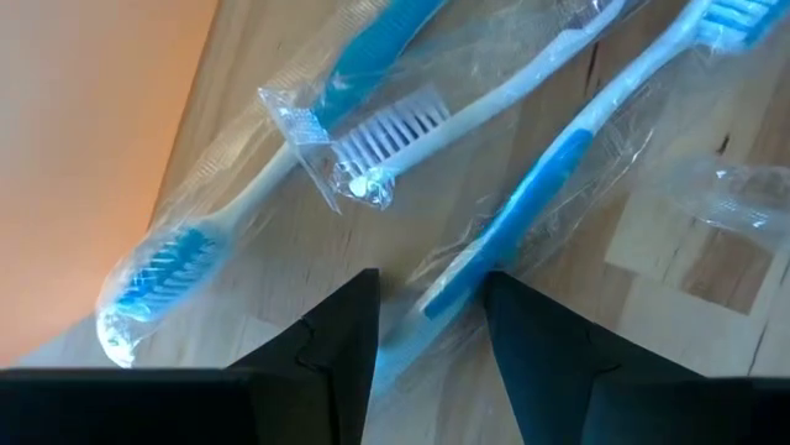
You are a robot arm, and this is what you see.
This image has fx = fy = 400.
What is the full left/right, up/down, forward/back move of the jaws toward the blue-handled toothbrush at <542, 186>?
2.6 centimeters right, then 3.1 centimeters up, then 0.1 centimeters forward.
